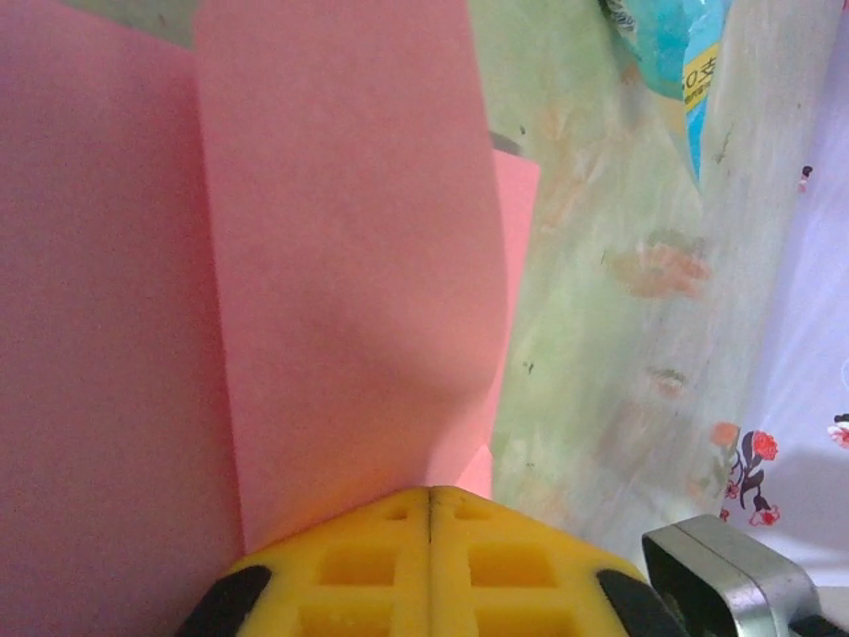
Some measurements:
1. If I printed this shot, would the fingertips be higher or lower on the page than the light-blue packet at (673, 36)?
The fingertips are lower in the shot.
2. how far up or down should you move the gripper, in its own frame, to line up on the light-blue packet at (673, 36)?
Move the gripper 7.1 cm up.
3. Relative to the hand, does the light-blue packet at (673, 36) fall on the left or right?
The light-blue packet at (673, 36)? right.
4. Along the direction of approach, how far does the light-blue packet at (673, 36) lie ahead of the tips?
Roughly 5.5 cm.
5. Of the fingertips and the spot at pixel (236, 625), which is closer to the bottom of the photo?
The spot at pixel (236, 625) is closer to the bottom edge than the fingertips.
